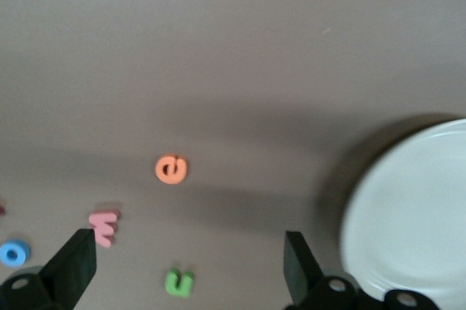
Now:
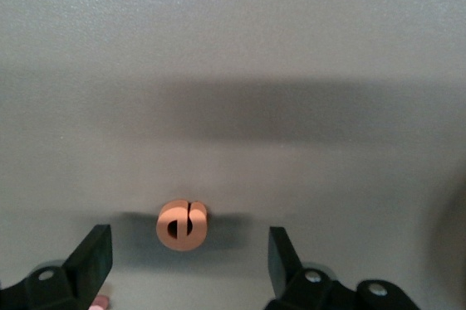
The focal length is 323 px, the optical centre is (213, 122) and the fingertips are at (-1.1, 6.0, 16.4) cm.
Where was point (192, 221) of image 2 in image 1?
[177, 165]
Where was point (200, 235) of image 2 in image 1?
[181, 174]
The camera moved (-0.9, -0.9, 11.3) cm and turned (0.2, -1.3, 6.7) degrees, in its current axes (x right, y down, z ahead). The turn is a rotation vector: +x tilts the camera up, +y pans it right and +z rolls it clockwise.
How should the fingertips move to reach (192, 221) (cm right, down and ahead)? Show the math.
Same point in image 1: (177, 165)
Lens distortion: small
With the camera's turn undone = (177, 165) rotated by (-0.2, 1.3, -6.7) degrees = (190, 170)
Shift in y = 170 - 221 = -51 px
Pixels from centre = 170 - 122 = 48 px
Depth = (focal length · move down - pixels from centre · move ahead) / shift = (323 · (-0.9) - 48 · 11.3) / (-51) = (-290.7 - 542.4) / (-51) = -833.1 / (-51) = 16.3 cm
Right of the camera = (x - centre x) · depth / focal length = (192 - 213) · 16.3 / 323 = -1.1 cm
Down from the camera = (y - centre y) · depth / focal length = (221 - 122) · 16.3 / 323 = 5.0 cm
Offset = (right, down, depth) - fingertips = (-1.1, 5.0, 16.3) - (-1.1, 6.0, 16.4) = (0.0, -1.0, -0.1) cm
Would closing now pinch that exact spot? yes
